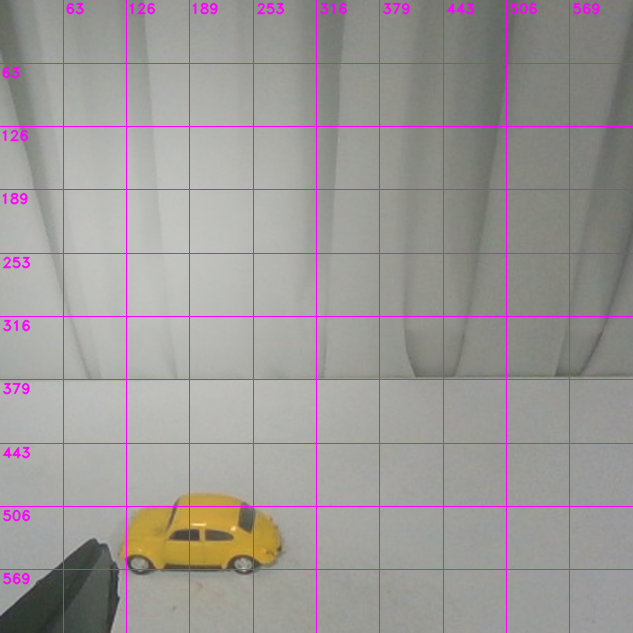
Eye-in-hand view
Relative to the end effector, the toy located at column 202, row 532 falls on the left.
